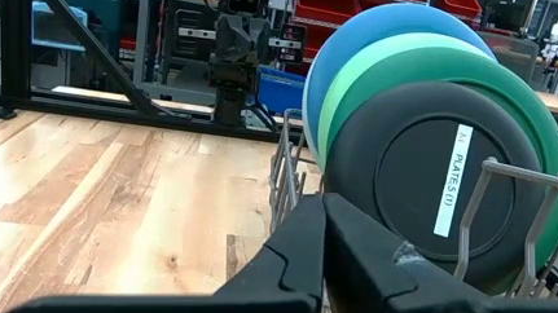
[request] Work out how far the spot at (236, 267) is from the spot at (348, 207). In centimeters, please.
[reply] 33.5 cm
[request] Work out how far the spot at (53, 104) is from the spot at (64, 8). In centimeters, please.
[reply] 16.3 cm
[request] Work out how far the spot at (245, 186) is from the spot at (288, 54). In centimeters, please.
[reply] 21.2 cm
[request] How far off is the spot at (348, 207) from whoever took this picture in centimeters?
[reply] 9.5 cm
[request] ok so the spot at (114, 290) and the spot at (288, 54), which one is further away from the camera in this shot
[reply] the spot at (288, 54)
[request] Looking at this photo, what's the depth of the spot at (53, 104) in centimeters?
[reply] 71.3 cm
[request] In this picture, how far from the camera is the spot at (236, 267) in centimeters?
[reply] 41.2 cm
